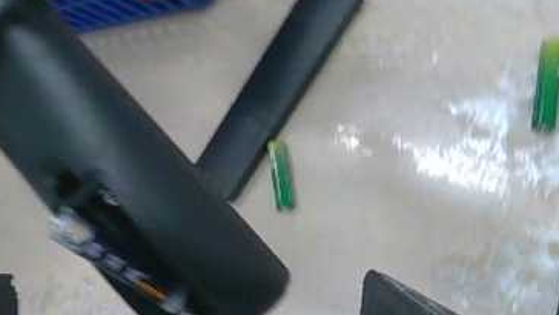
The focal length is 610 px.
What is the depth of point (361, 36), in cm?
35.5
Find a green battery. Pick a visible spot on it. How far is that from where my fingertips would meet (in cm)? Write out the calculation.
Where the fingertips would meet: at (187, 288), depth ≈ 14.9 cm
Green battery: at (555, 48), depth ≈ 28.4 cm
Forward = object depth − fingertip depth = 28.4 − 14.9 = 13.5 cm
Right of the fingertips ≈ 17.3 cm
Down from the fingertips ≈ -9.7 cm
Straight-line distance = √(forward² + right² + down²) = √(13.5² + 17.3² + (-9.7)²) = 24.0 cm
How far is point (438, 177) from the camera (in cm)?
31.8
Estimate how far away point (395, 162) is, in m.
0.333
